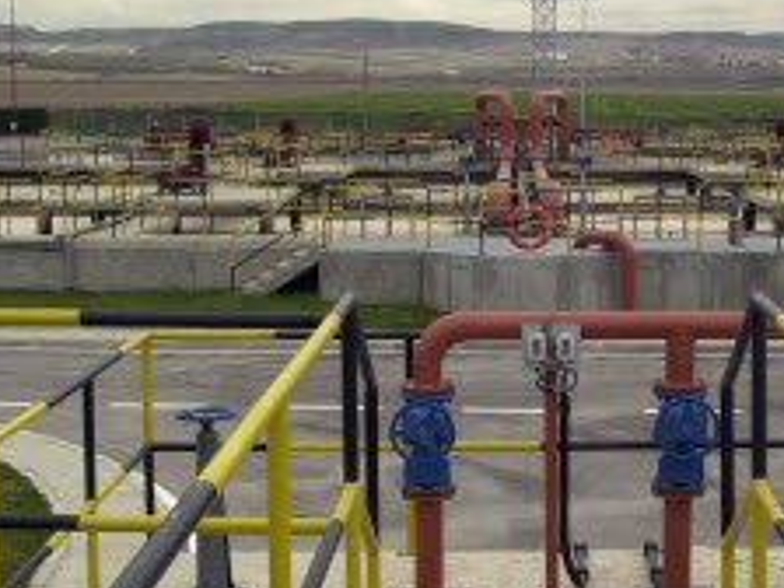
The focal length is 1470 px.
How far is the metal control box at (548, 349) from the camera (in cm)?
698.8
